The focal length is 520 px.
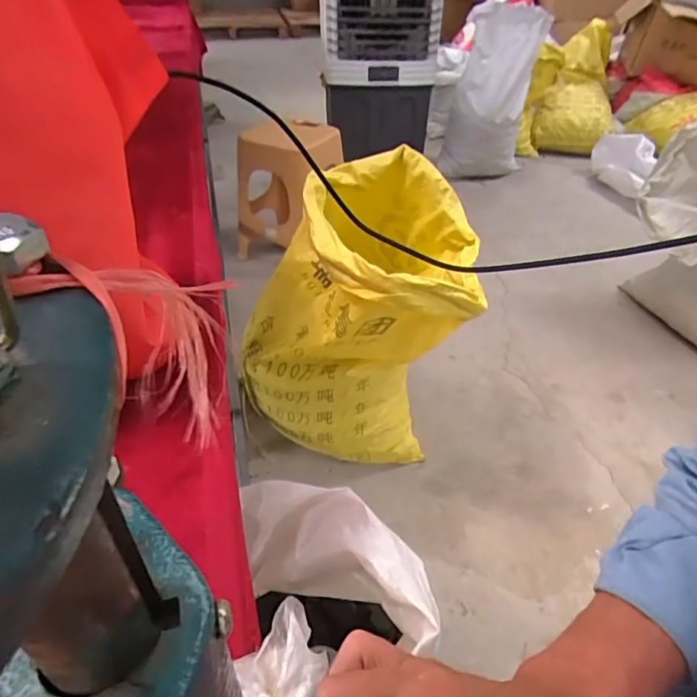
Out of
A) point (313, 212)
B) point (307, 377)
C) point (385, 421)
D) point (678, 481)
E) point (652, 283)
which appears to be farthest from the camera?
point (652, 283)

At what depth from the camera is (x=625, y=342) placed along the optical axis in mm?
1632

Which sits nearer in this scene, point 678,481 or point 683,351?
point 678,481

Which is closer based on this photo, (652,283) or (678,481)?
(678,481)

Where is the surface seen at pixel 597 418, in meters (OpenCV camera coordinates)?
(0.676, 0.188, 1.374)

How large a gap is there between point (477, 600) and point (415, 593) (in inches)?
24.08

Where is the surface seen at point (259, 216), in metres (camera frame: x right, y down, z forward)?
(-0.343, -0.516, 2.035)

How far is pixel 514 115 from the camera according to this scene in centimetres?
255.8

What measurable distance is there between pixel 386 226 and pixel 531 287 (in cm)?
91.6

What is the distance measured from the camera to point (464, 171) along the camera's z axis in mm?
2711

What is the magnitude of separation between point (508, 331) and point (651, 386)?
1.452 ft

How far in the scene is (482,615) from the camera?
1.007 m

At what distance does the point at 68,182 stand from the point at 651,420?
145.7 cm

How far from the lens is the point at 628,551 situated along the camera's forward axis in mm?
316

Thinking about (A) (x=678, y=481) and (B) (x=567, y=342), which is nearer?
(A) (x=678, y=481)

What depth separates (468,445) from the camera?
4.275 feet

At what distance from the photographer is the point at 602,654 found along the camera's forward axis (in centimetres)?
27.0

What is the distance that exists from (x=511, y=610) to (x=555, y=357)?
81.2 centimetres

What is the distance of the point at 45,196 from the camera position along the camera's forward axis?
37.0 cm

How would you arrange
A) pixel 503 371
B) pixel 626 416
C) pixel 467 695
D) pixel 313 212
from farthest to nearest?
1. pixel 503 371
2. pixel 626 416
3. pixel 313 212
4. pixel 467 695

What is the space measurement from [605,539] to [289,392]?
766mm

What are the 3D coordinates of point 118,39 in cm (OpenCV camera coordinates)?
(-18.0, -24.3, 41.4)

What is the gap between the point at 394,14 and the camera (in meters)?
2.314
